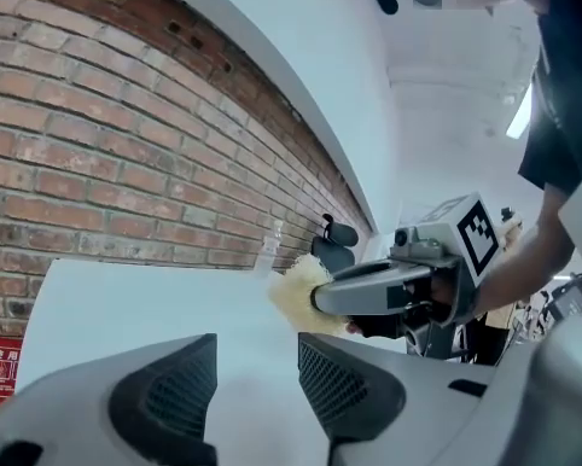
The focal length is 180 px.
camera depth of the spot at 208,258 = 56.0 cm.
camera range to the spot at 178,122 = 37.5 cm.
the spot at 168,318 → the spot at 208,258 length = 32.7 cm.
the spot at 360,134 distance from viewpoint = 106.4 cm.
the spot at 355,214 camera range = 190.2 cm.
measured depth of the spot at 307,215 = 104.5 cm.
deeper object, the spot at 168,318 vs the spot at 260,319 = The spot at 260,319.
